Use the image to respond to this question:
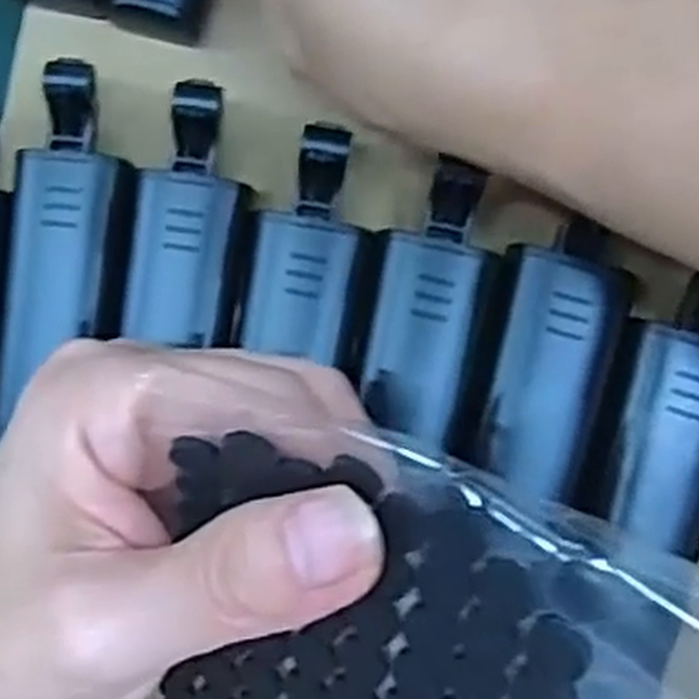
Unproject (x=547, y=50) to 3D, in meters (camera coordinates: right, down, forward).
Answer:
(0.040, -0.060, 0.217)

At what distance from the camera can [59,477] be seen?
0.681 feet

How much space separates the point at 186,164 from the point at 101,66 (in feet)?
0.158

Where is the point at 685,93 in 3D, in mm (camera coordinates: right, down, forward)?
(64, -50, 212)

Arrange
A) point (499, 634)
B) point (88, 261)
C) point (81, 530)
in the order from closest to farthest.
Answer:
point (499, 634) < point (81, 530) < point (88, 261)

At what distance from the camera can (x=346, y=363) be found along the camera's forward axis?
0.965 feet

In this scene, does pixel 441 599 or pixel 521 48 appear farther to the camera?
pixel 521 48

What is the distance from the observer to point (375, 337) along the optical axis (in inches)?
11.59

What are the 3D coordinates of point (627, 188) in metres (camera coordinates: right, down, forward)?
(0.055, -0.033, 0.221)

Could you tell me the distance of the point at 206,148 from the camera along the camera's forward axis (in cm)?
28.9

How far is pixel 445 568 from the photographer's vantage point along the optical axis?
19.2cm

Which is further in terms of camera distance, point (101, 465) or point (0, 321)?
point (0, 321)

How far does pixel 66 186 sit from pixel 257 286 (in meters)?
0.061

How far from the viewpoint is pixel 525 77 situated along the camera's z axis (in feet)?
0.721

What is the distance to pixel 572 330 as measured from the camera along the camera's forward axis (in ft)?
0.964

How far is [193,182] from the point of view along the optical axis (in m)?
0.291

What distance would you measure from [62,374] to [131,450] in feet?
0.067

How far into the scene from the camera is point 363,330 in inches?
11.59

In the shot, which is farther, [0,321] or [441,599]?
[0,321]

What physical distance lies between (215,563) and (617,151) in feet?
0.366

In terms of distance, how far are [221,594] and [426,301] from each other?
0.399 feet

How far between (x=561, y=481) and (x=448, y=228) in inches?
2.82

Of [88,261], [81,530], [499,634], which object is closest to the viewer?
[499,634]
